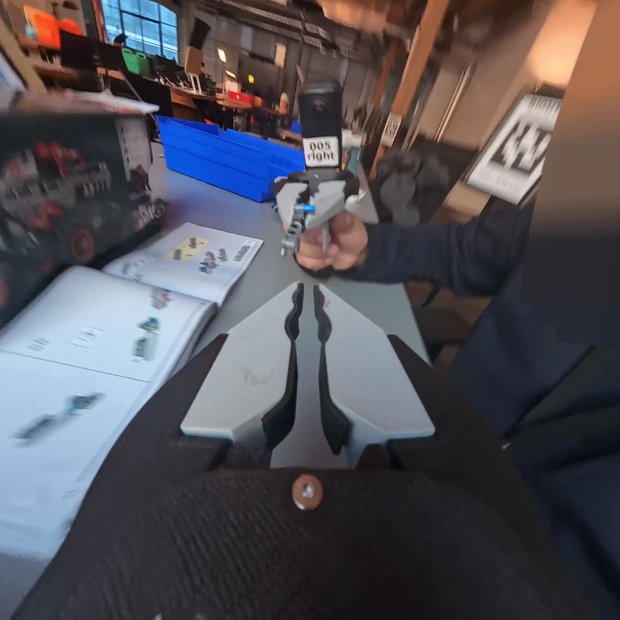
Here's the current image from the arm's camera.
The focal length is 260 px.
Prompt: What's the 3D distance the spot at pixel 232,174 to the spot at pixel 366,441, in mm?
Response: 634mm

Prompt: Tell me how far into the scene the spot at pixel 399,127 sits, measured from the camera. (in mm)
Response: 3088mm

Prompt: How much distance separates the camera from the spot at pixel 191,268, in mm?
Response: 317mm

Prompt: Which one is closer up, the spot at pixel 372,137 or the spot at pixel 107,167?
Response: The spot at pixel 107,167

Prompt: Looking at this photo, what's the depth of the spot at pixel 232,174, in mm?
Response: 574mm

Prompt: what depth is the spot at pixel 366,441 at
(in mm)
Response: 66mm

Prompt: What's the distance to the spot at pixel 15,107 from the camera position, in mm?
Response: 187mm

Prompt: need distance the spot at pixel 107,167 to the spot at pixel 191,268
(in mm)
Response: 123mm

